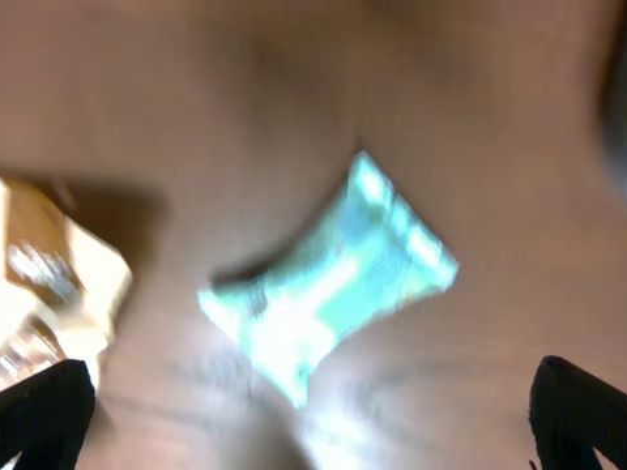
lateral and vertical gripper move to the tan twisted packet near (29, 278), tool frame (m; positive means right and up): (-0.16, -0.07)
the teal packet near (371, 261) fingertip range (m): 0.15
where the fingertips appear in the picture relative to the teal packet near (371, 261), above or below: below
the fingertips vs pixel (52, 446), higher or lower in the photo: higher
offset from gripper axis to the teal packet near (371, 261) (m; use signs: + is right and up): (0.04, -0.04)
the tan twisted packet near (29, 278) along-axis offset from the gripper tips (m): 0.15
